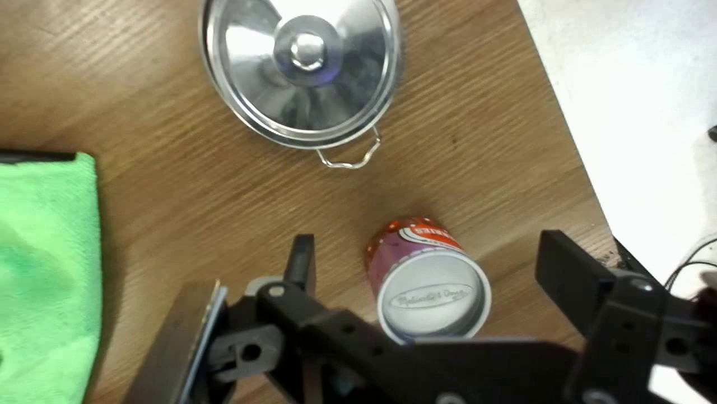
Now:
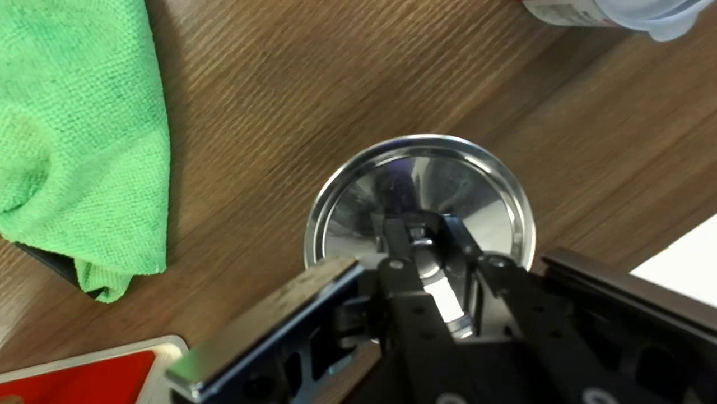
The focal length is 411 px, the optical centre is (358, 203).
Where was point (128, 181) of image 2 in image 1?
[58, 369]
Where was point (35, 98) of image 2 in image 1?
[1, 325]
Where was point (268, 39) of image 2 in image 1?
[186, 280]
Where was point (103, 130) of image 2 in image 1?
[46, 345]
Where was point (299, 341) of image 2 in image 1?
on the gripper
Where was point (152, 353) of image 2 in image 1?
out of view
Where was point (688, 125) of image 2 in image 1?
hidden
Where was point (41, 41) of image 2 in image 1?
[17, 281]
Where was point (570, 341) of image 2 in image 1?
on the gripper
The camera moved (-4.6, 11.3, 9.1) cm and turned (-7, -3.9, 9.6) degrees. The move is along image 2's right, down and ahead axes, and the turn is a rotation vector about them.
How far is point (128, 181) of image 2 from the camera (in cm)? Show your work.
Match in image 1: (58, 369)
Lens distortion: small
With the camera's turn undone = (58, 369) rotated by (7, 3.9, -9.6) degrees = (136, 348)
Disparity in y = 348 - 181 = 167 px
Pixels from centre = 348 - 203 = 145 px
Depth = (focal length × move down - pixels from centre × move ahead) / disparity = (411 × 11.3 - 145 × 9.1) / 167 = (4644.3 - 1319.5) / 167 = 3324.8 / 167 = 19.9 cm
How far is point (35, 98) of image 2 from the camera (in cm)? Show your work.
Match in image 1: (1, 325)
Lens distortion: small
With the camera's turn undone = (1, 325) rotated by (7, 3.9, -9.6) degrees = (77, 318)
Disparity in y = 318 - 98 = 220 px
Pixels from centre = 318 - 203 = 115 px
Depth = (focal length × move down - pixels from centre × move ahead) / disparity = (411 × 11.3 - 115 × 9.1) / 220 = (4644.3 - 1046.5) / 220 = 3597.8 / 220 = 16.4 cm
